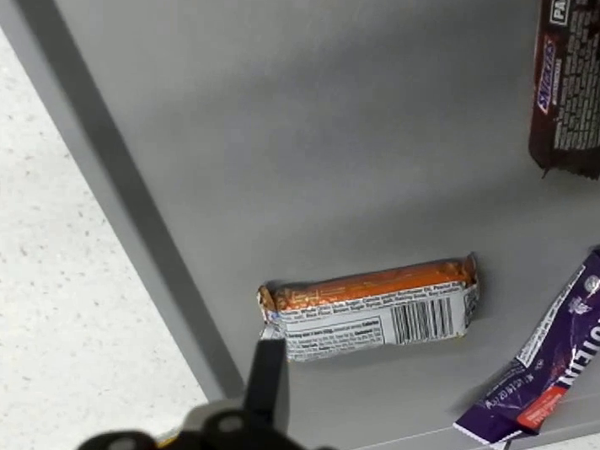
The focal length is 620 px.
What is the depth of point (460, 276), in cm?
32.4
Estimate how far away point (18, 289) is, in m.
0.34
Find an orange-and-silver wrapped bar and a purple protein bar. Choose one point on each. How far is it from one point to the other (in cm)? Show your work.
Orange-and-silver wrapped bar: at (375, 309), depth ≈ 32.5 cm
Purple protein bar: at (565, 348), depth ≈ 34.8 cm
Difference in the image plane ≈ 11.1 cm
Depth difference = 34.8 - 32.5 = 2.3 cm
Straight-line distance = sqrt(difference in the image plane^2 + depth difference^2) = sqrt(11.1^2 + 2.3^2) = 11.3 cm
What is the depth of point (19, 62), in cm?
26.1
